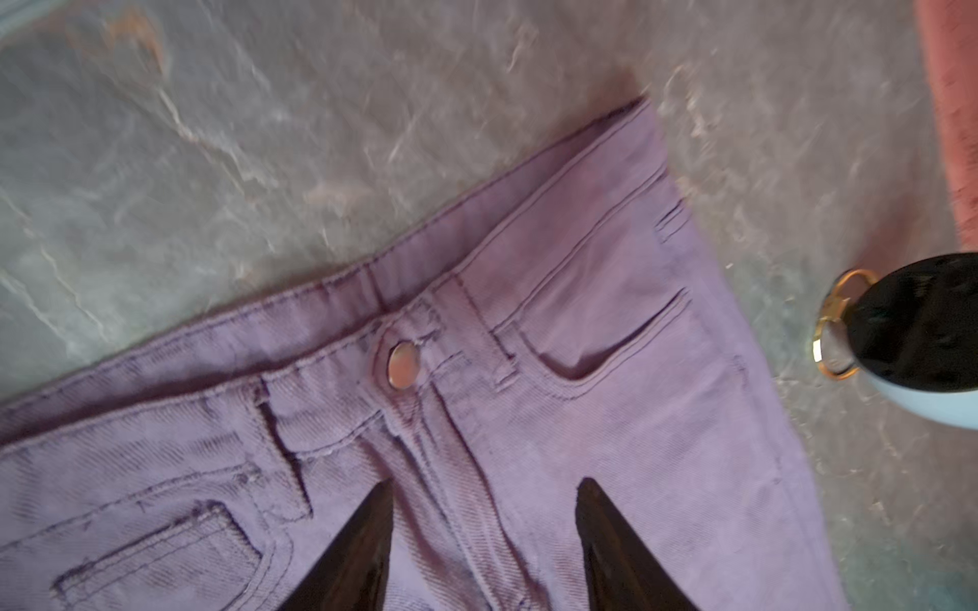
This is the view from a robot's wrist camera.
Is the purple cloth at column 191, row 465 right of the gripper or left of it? Left
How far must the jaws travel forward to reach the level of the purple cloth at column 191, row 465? 32 millimeters
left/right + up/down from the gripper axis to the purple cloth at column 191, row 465 112 millimeters left; 24 millimeters down
